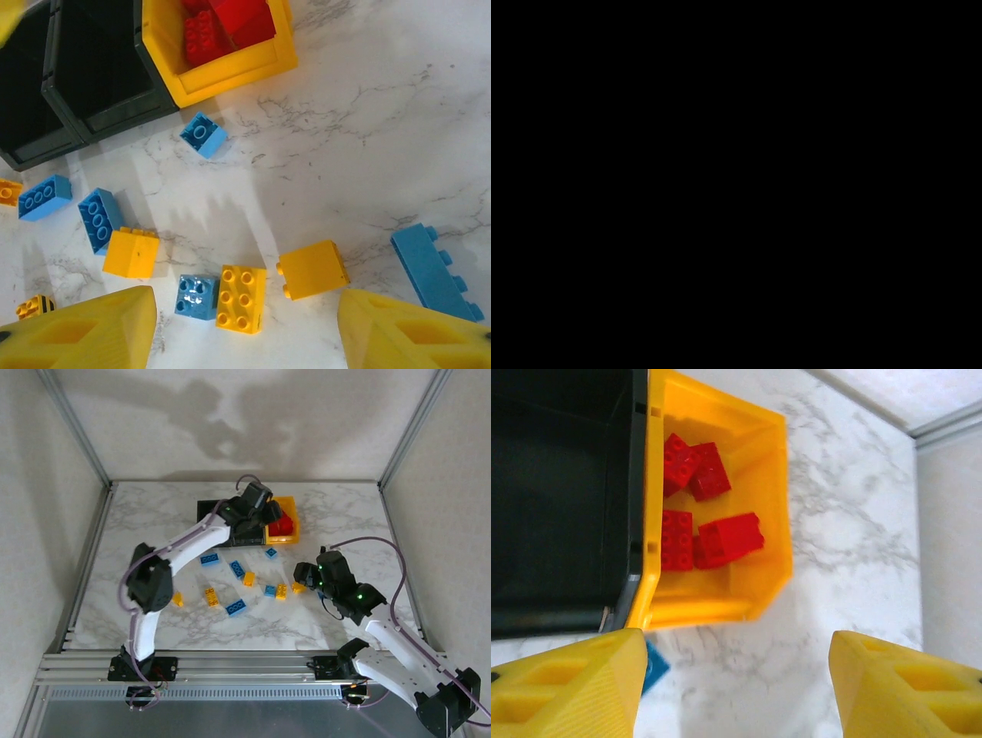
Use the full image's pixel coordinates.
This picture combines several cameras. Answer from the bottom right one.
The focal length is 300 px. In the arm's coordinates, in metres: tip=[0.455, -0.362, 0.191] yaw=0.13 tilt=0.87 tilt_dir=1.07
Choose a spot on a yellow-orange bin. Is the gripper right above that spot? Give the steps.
Yellow-orange bin: at (760, 469)
Spot straight below the gripper: (628, 618)
Offset right in the picture: about 0.105 m
Offset up in the picture: about 0.130 m
Picture right, in the arm's axes = (cos(yaw), sin(yaw)) = (cos(0.13), sin(0.13)) = (0.992, 0.130)
Picture up, in the arm's axes = (-sin(yaw), cos(yaw)) = (-0.130, 0.992)
Move = offset right * picture right + offset up * picture up = 0.105 * (0.992, 0.130) + 0.130 * (-0.130, 0.992) = (0.087, 0.143) m
New position = tip + move = (0.455, -0.362) + (0.087, 0.143) = (0.542, -0.219) m
Distance to move = sqrt(0.087^2 + 0.143^2) = 0.167 m
Lined up (within 0.02 m)? 0.167 >= 0.02, so no
